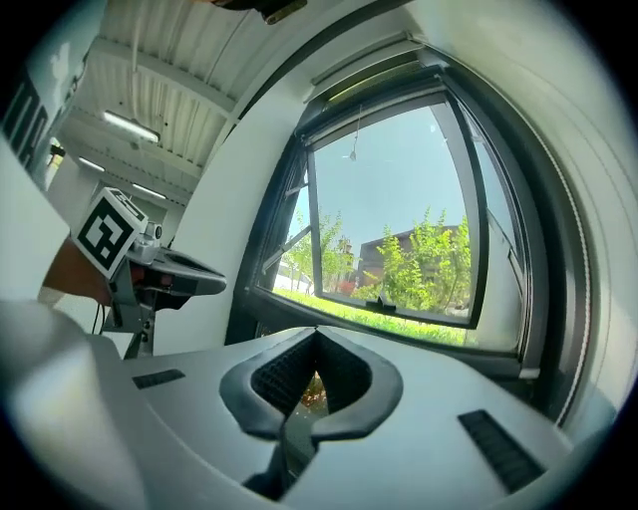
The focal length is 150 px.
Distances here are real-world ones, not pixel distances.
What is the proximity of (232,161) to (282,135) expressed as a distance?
0.315 metres

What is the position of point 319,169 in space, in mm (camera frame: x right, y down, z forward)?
(9, -404, 679)

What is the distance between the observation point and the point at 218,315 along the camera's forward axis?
0.440 m

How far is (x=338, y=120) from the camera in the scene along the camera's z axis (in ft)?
1.707

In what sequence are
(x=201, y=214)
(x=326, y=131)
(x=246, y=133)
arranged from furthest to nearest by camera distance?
(x=326, y=131)
(x=246, y=133)
(x=201, y=214)

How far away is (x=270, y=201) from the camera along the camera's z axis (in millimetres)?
562

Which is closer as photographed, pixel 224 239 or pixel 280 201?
pixel 224 239

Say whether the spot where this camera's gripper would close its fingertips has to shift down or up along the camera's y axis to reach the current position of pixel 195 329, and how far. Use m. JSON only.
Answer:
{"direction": "down", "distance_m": 0.195}

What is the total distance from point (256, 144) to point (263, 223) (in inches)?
13.61

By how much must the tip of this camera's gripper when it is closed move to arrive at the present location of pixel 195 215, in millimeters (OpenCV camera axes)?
(-372, -169, 281)

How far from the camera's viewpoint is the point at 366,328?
0.229 metres

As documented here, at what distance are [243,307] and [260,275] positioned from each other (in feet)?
0.432

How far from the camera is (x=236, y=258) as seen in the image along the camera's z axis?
19.51 inches

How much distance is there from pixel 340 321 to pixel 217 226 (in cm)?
46.7

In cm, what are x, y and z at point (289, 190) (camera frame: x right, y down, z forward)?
(-12.2, -27.0, 62.1)

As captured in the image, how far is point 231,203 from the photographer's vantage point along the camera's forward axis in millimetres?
475

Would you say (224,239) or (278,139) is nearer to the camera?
(224,239)

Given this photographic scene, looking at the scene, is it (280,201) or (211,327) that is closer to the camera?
(211,327)

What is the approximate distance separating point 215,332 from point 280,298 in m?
0.301

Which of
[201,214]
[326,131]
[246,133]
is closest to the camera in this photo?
[201,214]

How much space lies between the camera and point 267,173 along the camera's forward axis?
576 millimetres

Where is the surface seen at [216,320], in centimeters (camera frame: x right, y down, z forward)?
(-34.4, 23.1, 43.4)

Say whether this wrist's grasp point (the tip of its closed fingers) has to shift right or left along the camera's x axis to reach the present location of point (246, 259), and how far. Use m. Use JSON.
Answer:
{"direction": "left", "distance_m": 0.247}

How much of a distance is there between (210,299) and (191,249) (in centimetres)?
17.2

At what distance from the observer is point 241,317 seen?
0.497 m

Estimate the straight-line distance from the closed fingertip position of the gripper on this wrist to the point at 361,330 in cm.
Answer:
16.4

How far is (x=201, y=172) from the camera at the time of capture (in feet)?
8.210
